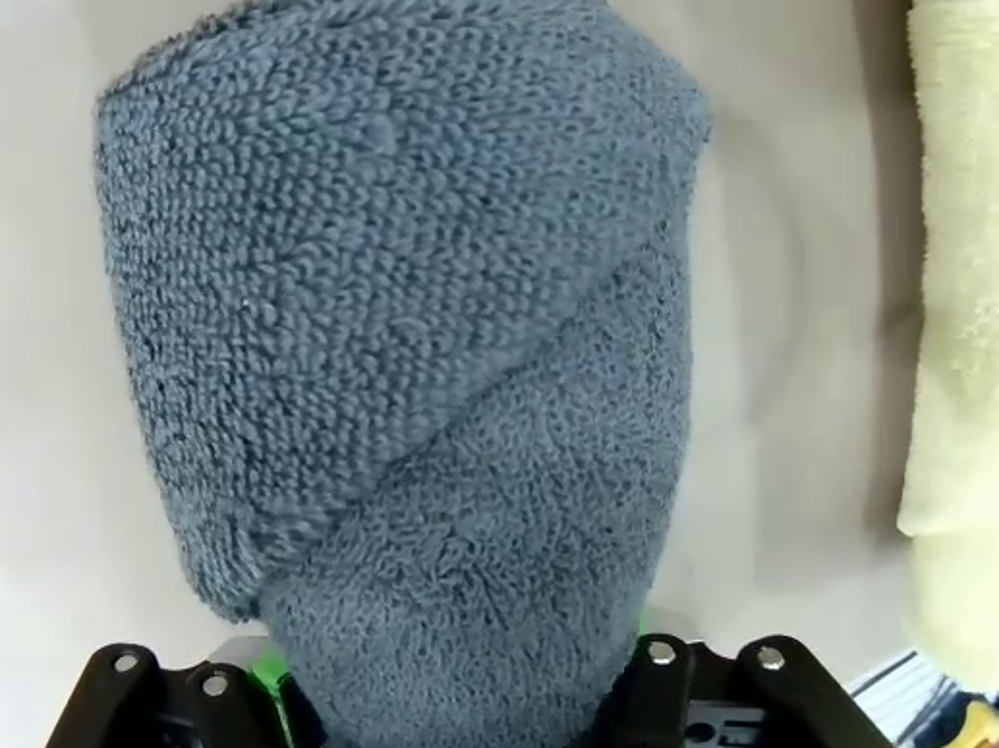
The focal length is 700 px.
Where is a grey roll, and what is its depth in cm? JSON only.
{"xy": [412, 368], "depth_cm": 7.4}
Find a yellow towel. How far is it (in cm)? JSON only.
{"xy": [990, 290], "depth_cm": 12.1}
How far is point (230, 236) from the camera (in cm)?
6.9
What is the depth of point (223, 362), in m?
0.074
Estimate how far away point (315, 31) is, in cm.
6.5
